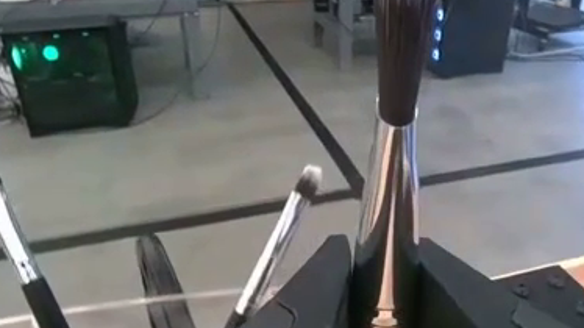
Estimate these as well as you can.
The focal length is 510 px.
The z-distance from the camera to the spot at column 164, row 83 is 9.8 ft.
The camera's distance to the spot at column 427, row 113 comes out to 8.4 ft.
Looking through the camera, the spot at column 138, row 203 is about 6.2 ft away.
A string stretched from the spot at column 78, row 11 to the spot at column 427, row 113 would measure 5.7 ft.
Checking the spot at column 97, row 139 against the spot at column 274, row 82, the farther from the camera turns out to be the spot at column 274, row 82.
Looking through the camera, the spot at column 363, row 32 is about 11.0 ft away.
